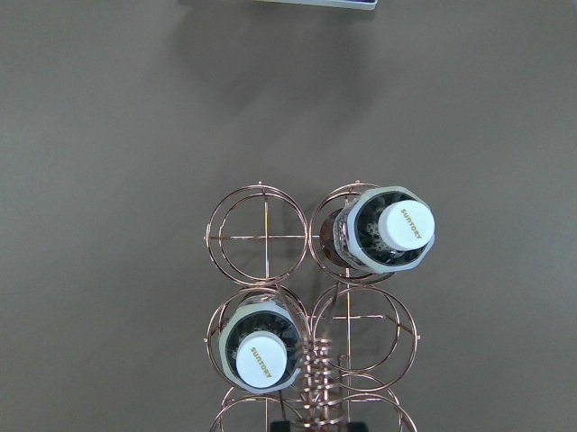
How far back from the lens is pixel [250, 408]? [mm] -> 490 mm
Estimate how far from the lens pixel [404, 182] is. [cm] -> 47.8 cm
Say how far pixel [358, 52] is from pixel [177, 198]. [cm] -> 26.5 cm
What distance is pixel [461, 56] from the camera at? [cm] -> 47.2 cm
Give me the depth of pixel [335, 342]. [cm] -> 48.5 cm
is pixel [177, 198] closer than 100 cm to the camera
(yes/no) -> yes
